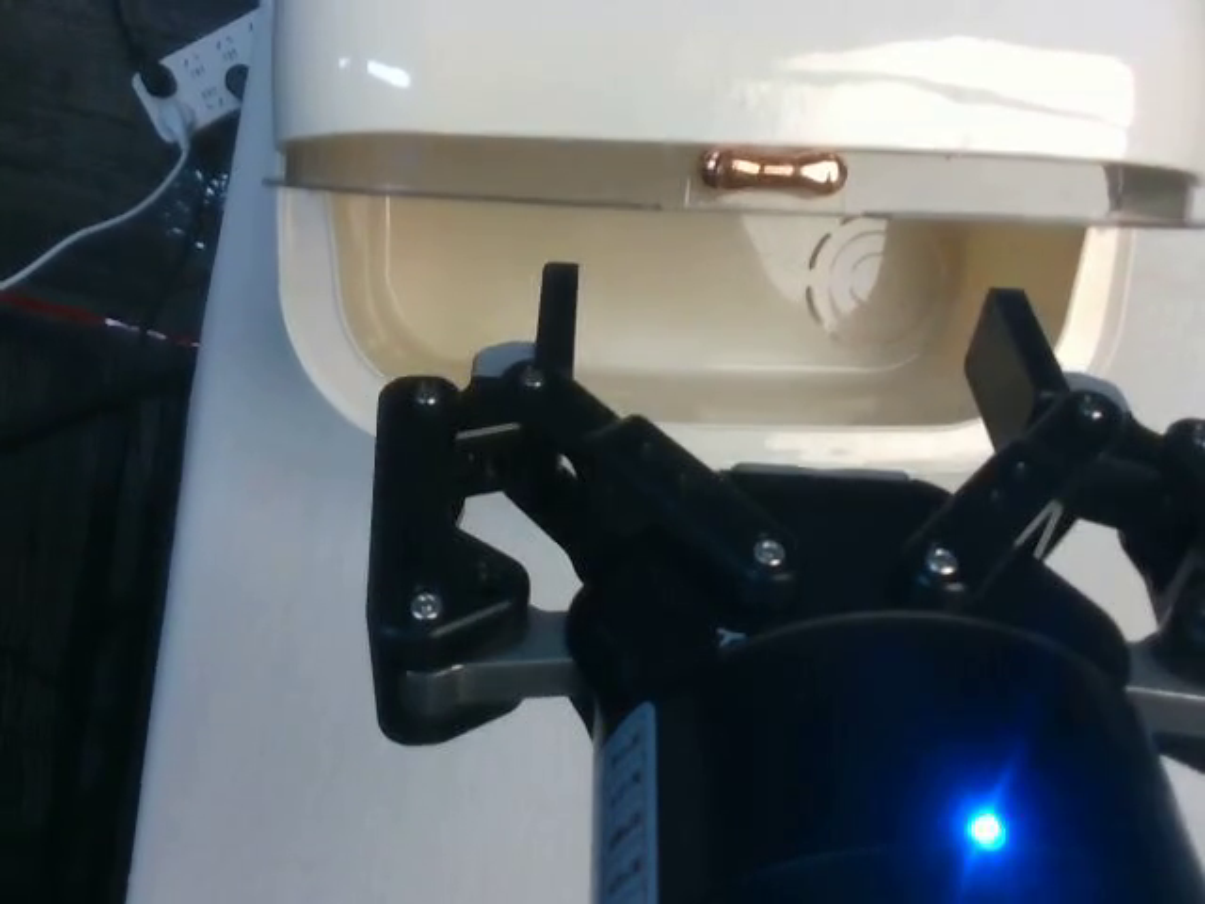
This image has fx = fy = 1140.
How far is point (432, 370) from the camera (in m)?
0.58
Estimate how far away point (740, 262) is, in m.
0.61
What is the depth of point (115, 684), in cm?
136.4
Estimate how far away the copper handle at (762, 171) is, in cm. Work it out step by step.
True span ≈ 4.4 cm
Edges: (701, 170), (846, 173)
Span in pixels = √((846 − 701)² + (173 − 170)²) = 145 px
Distance from the camera = focal length × true span ÷ span in pixels = 1140 × 4.4 ÷ 145 = 34.6 cm
